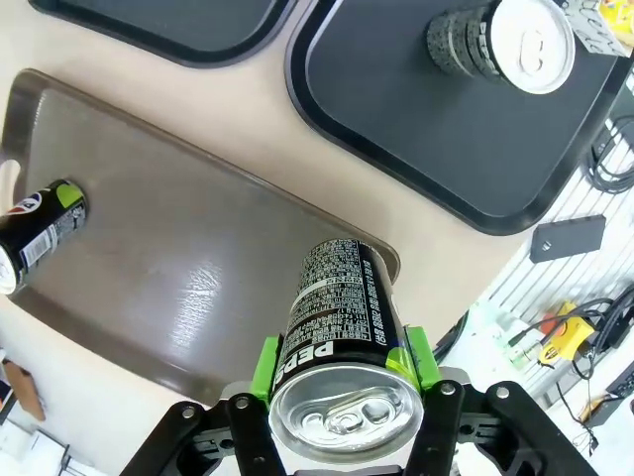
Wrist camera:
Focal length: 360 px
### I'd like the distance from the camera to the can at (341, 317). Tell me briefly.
Depth: 12.1 centimetres.

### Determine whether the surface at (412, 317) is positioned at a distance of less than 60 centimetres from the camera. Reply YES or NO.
YES.

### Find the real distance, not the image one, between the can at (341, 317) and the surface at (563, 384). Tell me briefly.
It comes to 74.2 centimetres.

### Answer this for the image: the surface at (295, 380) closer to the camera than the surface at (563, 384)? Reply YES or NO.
YES.

